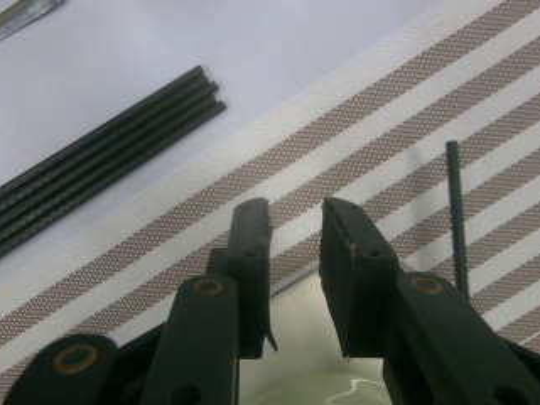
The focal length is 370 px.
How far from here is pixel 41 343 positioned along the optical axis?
17.5 cm

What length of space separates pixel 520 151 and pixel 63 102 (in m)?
0.217

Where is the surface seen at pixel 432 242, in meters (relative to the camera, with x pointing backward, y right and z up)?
(-0.178, 0.078, -0.019)

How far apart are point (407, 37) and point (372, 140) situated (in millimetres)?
50

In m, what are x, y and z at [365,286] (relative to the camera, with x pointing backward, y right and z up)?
(-0.074, 0.019, -0.017)

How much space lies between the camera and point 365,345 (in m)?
0.077

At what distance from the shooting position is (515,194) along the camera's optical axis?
7.01 inches

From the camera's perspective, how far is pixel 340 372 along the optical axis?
0.179 meters

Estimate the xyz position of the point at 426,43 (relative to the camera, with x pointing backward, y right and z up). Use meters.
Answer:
(-0.171, 0.072, 0.074)

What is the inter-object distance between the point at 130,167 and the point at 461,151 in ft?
0.511

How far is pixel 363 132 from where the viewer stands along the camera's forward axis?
0.173 m

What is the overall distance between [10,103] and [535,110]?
0.807 feet

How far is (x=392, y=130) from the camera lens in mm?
173

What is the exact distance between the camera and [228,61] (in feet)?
0.552

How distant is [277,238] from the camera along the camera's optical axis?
0.176 m

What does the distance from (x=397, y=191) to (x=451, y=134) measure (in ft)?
0.121

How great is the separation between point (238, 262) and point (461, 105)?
150 millimetres

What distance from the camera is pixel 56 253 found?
17.2 centimetres
